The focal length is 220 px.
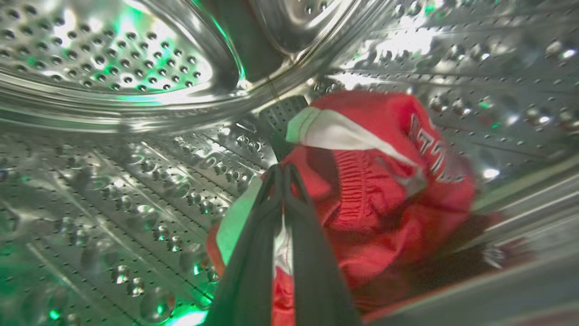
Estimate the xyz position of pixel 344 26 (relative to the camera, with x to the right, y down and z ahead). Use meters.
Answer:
(0.075, -0.170, 0.290)

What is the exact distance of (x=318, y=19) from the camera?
285 millimetres

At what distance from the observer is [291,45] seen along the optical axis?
30.3cm

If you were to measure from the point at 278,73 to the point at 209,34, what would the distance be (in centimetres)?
10.6

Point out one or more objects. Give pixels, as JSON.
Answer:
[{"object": "drum", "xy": [113, 82]}, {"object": "red garment", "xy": [384, 199]}]

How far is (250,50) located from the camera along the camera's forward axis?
29.2cm

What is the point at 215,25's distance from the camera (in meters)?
0.26

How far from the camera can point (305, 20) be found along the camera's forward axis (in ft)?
0.92

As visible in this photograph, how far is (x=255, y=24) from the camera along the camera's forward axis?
0.27 meters

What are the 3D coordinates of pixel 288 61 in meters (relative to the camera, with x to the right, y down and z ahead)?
(0.002, -0.135, 0.321)

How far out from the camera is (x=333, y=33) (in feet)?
0.98

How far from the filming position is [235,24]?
260mm
